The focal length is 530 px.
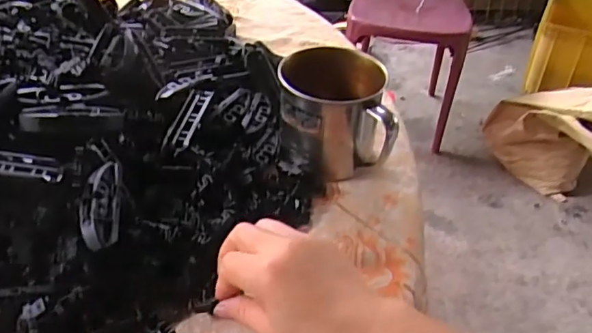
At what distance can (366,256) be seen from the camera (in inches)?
16.34

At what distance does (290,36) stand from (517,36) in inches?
47.24

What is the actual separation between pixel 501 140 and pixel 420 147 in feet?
0.868

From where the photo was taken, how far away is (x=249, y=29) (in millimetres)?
679

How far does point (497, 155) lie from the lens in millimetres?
1345

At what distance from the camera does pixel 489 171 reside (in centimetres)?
135.0

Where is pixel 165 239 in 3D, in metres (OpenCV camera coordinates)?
(-0.093, 0.052, 0.379)

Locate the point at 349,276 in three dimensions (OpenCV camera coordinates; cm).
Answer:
(3.3, 6.7, 32.6)

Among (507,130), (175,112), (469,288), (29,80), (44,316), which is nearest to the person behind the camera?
(44,316)

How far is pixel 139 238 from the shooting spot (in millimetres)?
373

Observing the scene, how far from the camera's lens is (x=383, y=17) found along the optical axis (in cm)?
145.0

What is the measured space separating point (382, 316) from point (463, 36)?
42.84 inches

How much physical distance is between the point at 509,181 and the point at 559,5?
1.758ft

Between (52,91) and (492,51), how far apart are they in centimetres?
150.4

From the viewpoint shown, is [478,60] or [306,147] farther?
[478,60]

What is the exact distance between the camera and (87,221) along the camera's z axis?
358mm

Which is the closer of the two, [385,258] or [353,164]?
[385,258]

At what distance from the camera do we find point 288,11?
0.714 metres

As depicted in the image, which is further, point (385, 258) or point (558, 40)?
point (558, 40)

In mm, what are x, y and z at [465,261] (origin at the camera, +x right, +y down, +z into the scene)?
(386, 215, 1216)

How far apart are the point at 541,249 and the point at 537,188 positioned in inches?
6.29

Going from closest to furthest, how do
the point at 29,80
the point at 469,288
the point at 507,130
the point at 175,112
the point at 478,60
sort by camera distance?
the point at 29,80
the point at 175,112
the point at 469,288
the point at 507,130
the point at 478,60

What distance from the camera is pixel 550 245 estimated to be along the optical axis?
3.907 feet
